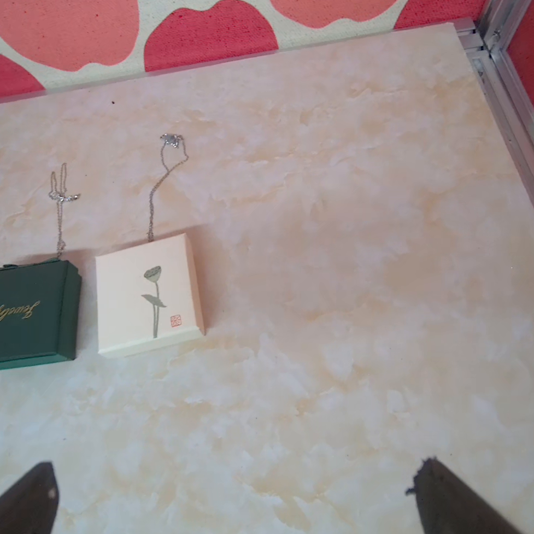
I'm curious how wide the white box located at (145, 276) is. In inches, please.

3.5 inches

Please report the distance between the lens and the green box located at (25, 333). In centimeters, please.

32.3 centimeters

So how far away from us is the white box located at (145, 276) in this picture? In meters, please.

0.329 meters

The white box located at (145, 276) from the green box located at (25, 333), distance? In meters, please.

0.115 meters

